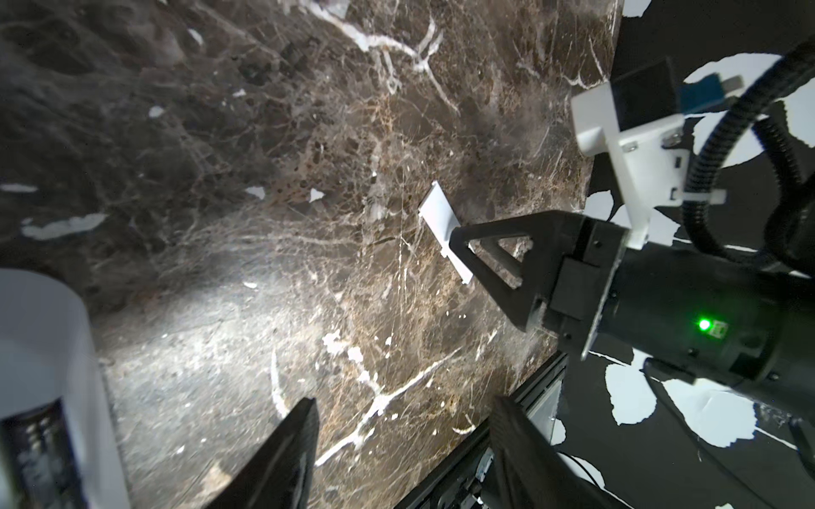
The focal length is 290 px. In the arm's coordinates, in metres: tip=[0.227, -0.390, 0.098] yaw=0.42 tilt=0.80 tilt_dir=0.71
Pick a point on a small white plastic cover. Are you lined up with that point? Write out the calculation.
Small white plastic cover: pixel (437, 214)
Where the gripper would land if lowered straight down: (292, 319)
Offset right in the picture: about 0.113 m
Offset up in the picture: about 0.039 m
Picture right, in the arm's axes = (cos(yaw), sin(yaw)) = (cos(0.42), sin(0.42)) = (0.913, 0.408)
Picture up, in the arm's axes = (-sin(yaw), cos(yaw)) = (-0.408, 0.913)
Move = offset right * picture right + offset up * picture up = 0.113 * (0.913, 0.408) + 0.039 * (-0.408, 0.913) = (0.087, 0.082) m
New position = tip + move = (0.227, -0.390) + (0.087, 0.082) = (0.314, -0.308) m
Length of the move = sqrt(0.087^2 + 0.082^2) = 0.120 m
Lined up (within 0.02 m)? 0.120 >= 0.02, so no
